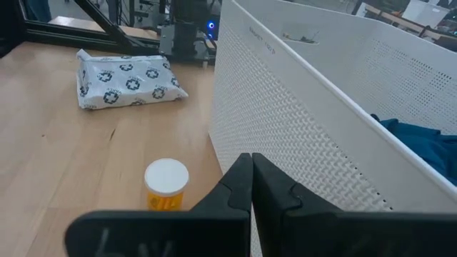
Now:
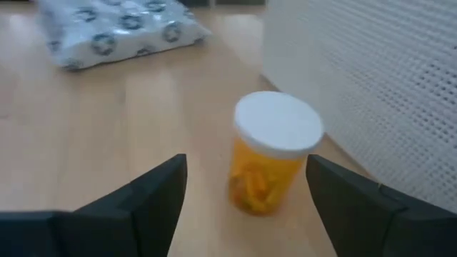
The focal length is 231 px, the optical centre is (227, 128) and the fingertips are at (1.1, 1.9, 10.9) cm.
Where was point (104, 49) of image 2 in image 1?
[110, 100]
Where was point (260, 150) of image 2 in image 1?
[155, 193]
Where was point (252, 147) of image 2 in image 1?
[152, 192]
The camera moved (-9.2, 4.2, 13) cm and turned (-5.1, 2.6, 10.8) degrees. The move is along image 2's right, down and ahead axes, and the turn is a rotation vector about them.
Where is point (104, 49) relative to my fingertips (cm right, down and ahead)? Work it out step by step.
Same point in image 1: (110, 100)
Lens distortion: small
Corrected for the turn = (110, 100) rotated by (5.1, -2.6, -10.8) degrees = (90, 102)
Parallax in y = 102 - 49 = 53 px
Pixels from centre = 102 - 128 = -26 px
Depth = (focal length * move down - pixels from centre * move ahead) / parallax = (231 * 4.2 - (-26) * 13) / 53 = (970.2 - (-338)) / 53 = 1308.2 / 53 = 24.7 cm
Right of the camera: about -13.3 cm
Down from the camera: about -8.5 cm
From the fingertips = (right, down, depth) - fingertips = (-13.3, -8.5, 24.7) - (1.1, 1.9, 10.9) = (-14.4, -10.4, 13.8) cm
Between the fingers? no
